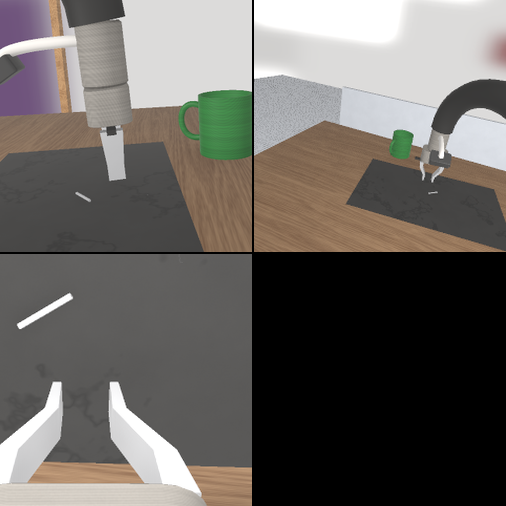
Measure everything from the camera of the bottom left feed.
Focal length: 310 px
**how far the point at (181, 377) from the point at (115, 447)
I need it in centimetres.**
My estimate is 7.2 centimetres.

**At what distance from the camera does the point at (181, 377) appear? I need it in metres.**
0.197 metres.

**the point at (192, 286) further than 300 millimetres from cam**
no

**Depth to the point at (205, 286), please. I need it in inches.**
That's 6.4 inches.

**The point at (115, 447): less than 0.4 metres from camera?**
yes

